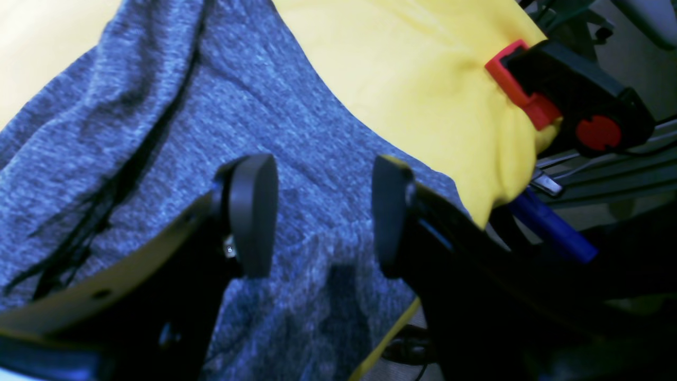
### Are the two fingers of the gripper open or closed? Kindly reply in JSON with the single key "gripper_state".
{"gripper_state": "open"}

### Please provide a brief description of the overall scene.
A piece of heathered fabric lies loosely over a bright yellow surface, with a dark, cluttered area beyond the edge on the right. A red and black clamp-like object is positioned at the edge of the yellow surface. Two black gripper fingers extend into the view from the lower part of the photograph.

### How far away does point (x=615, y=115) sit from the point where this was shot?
14.8 centimetres.

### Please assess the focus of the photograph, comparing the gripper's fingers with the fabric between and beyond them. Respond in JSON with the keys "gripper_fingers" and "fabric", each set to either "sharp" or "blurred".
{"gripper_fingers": "blurred", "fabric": "sharp"}

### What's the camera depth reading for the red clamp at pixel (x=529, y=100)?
17.9 centimetres.

